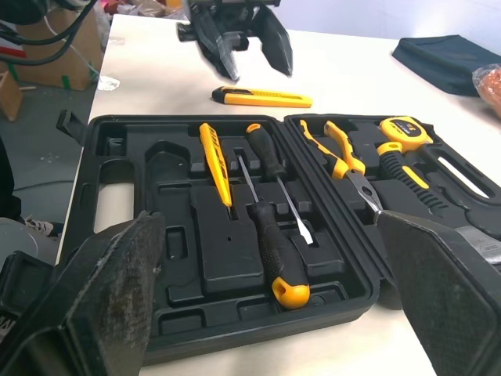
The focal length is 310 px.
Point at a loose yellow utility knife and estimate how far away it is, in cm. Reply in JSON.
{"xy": [261, 97], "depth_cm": 42.5}
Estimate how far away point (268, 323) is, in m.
0.170
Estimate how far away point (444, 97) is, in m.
0.561
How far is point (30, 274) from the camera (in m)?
0.161
